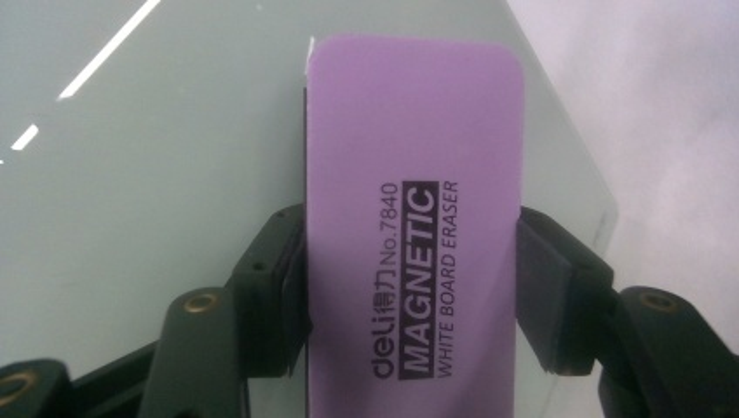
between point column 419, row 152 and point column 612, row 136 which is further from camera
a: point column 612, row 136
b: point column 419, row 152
a
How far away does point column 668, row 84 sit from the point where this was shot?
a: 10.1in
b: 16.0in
a
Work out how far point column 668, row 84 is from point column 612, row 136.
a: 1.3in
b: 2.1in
b
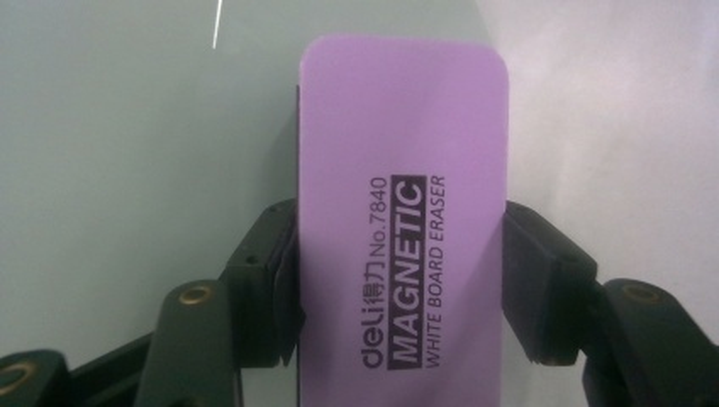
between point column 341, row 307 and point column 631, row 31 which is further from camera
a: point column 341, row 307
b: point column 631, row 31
b
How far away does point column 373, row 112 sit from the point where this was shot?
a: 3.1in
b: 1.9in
a
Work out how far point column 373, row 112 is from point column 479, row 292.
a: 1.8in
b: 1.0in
a
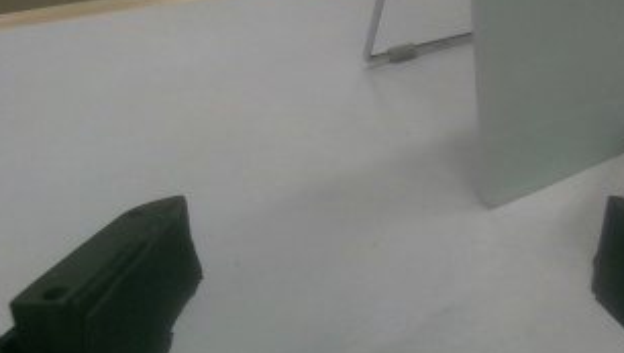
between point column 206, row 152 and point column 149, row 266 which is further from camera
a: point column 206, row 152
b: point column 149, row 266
a
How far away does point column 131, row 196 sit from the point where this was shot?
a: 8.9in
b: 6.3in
a
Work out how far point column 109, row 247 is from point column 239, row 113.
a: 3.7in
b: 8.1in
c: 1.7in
b
